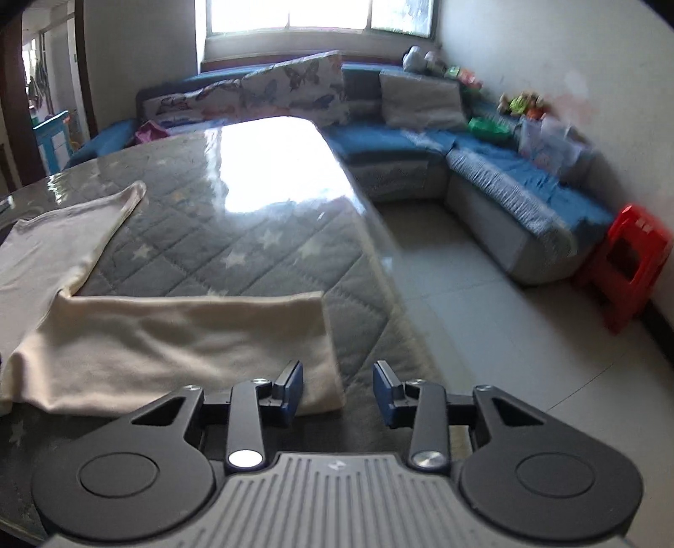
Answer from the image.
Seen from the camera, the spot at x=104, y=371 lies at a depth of 16 cm.
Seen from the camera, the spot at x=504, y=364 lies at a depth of 95 cm.
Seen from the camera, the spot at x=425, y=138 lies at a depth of 157 cm.
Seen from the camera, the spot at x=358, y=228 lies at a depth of 28 cm.
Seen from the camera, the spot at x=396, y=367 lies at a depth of 18 cm.
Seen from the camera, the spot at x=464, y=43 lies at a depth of 184 cm.
